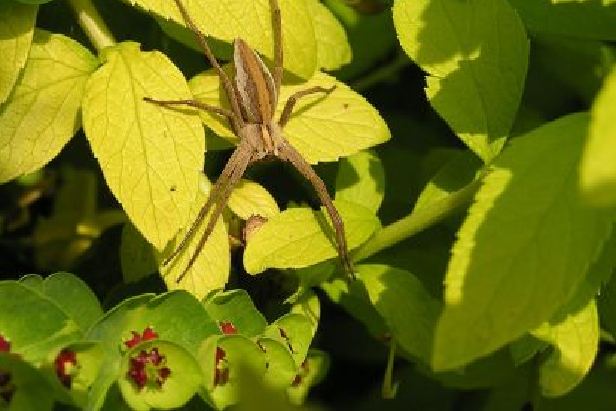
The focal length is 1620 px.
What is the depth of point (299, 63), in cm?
23.5
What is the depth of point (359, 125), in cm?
23.5
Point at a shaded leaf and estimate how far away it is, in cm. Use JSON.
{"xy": [464, 57], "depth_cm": 22.7}
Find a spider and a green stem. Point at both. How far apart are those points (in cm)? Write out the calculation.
Spider: at (252, 127), depth ≈ 23.7 cm
Green stem: at (418, 221), depth ≈ 22.7 cm
Gap in the image plane ≈ 2.7 cm
Depth gap = 23.7 − 22.7 = 1.0 cm
Total distance = √(gap in the image plane² + depth gap²) = √(2.7² + 1.0²) = 2.9 cm
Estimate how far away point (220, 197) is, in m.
0.233
